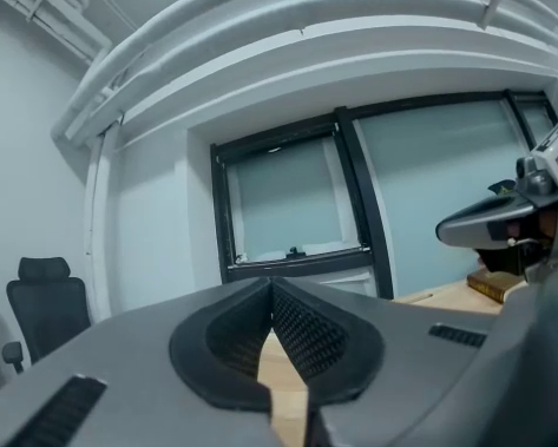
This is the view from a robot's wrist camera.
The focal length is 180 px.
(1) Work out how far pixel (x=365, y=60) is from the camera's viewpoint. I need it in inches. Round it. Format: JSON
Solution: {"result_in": 26}
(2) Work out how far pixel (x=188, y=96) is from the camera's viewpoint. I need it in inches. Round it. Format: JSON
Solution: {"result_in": 33}
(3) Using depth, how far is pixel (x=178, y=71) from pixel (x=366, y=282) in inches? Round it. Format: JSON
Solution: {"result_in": 61}
